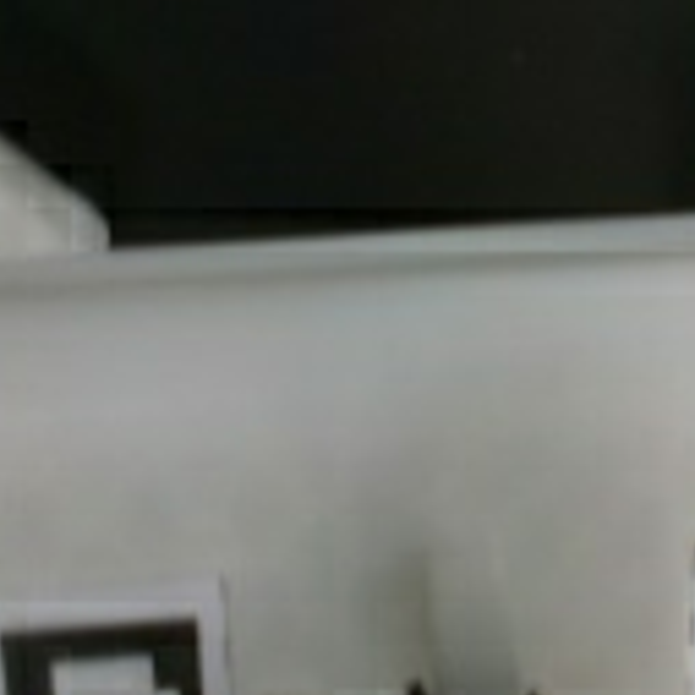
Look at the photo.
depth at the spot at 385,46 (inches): 6
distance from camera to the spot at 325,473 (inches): 3
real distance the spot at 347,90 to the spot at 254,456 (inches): 3
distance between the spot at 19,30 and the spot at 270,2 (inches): 2
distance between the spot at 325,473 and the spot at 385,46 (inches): 3
